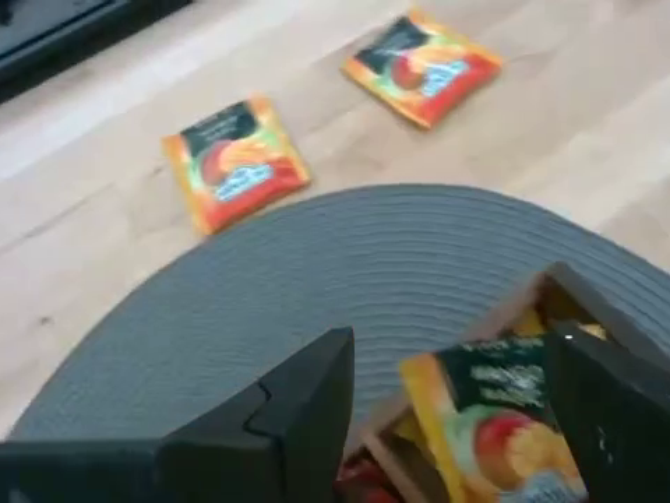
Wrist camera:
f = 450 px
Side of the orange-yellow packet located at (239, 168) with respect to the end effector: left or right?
left
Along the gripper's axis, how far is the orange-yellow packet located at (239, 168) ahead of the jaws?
About 6.2 in, forward only.
